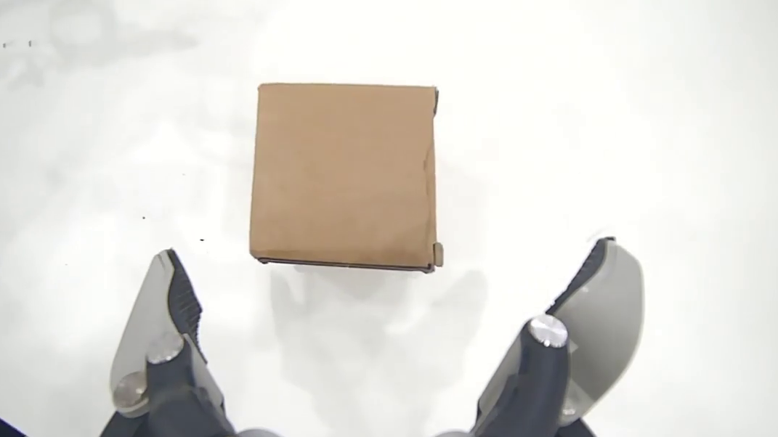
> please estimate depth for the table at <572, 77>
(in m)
0.241
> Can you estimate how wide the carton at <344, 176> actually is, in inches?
3.2
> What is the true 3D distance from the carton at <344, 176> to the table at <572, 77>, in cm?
20.1
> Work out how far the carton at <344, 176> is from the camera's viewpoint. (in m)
0.156
